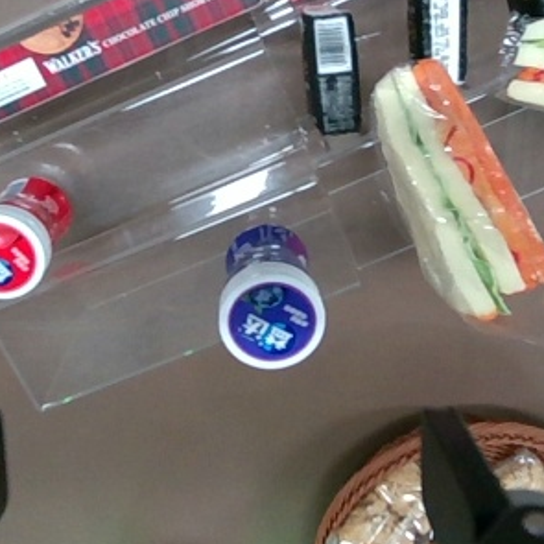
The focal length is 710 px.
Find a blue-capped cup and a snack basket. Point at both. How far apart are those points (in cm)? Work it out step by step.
Blue-capped cup: at (273, 301), depth: about 36.2 cm
Snack basket: at (382, 537), depth: about 59.8 cm
Gap in the image plane: about 26.2 cm
Depth gap = 59.8 - 36.2 = 23.6 cm
Total distance = sqrt(gap in the image plane^2 + depth gap^2) = sqrt(26.2^2 + 23.6^2) = 35.3 cm
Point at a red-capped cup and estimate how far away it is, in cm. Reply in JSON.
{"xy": [4, 251], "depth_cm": 41.5}
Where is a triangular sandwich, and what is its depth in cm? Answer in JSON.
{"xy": [461, 189], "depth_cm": 37.0}
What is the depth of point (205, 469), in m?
0.659
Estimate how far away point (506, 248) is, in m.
0.353
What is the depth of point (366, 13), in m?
0.544
